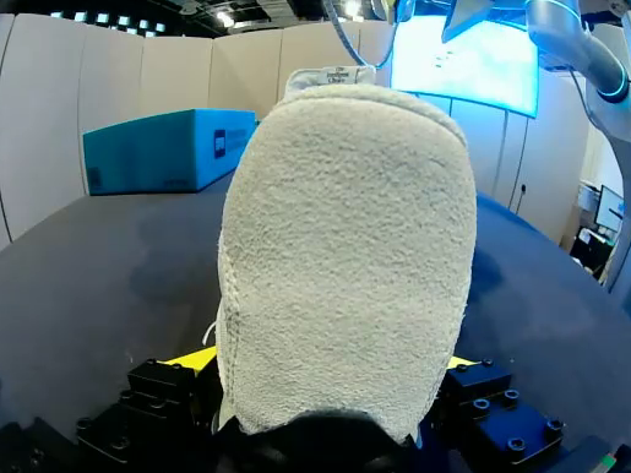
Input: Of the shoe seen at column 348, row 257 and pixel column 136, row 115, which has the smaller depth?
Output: the shoe seen at column 348, row 257
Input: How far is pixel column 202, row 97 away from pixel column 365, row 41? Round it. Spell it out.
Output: one hundred sixty-eight centimetres
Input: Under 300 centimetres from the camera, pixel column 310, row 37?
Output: yes
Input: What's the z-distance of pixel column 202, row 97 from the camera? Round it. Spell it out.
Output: two hundred twenty-four centimetres
